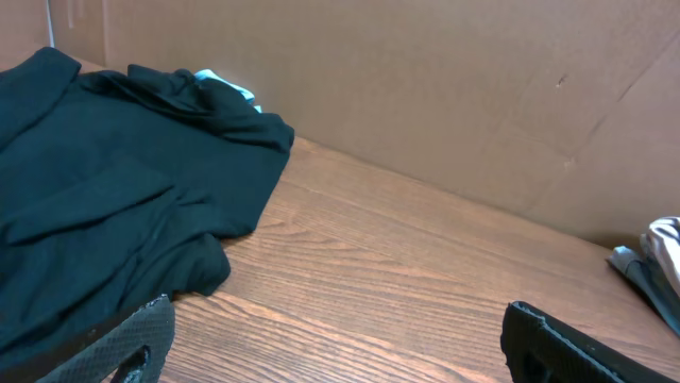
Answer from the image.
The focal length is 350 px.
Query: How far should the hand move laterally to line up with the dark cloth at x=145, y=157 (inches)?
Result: Something like 8.6in left.
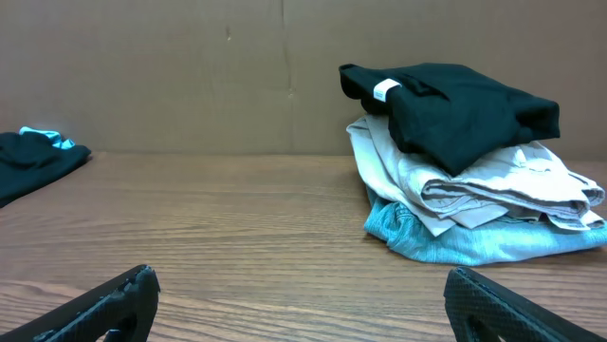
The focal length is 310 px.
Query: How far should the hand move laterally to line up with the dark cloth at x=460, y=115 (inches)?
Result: Something like 7.0in right.
